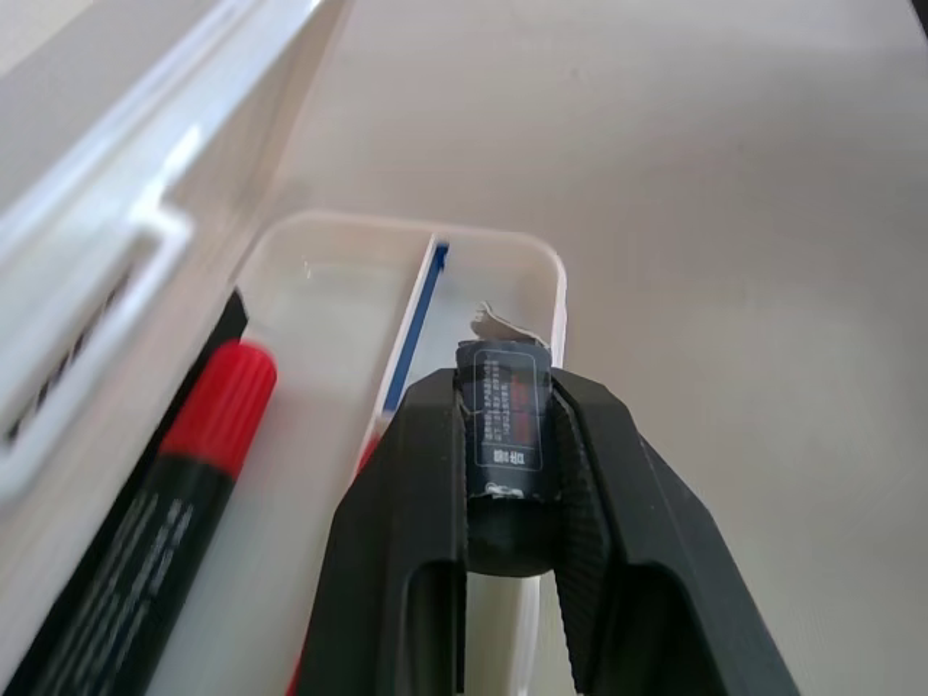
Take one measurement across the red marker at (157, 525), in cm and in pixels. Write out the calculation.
Physical size: about 1.9 cm
Edge pixels: (130, 512), (205, 549)
Size in the image = sqrt((205 - 130)^2 + (549 - 512)^2) = 84 px
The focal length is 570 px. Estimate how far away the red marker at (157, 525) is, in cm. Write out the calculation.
Distance = focal length * physical size / size in the image = 570 * 1.9 / 84 = 12.9 cm
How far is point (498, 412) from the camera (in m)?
0.082
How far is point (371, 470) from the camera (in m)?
0.068
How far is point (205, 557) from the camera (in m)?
0.143
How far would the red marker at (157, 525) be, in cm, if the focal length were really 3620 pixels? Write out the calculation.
Distance = focal length * physical size / size in the image = 3620 * 1.9 / 84 = 81.9 cm
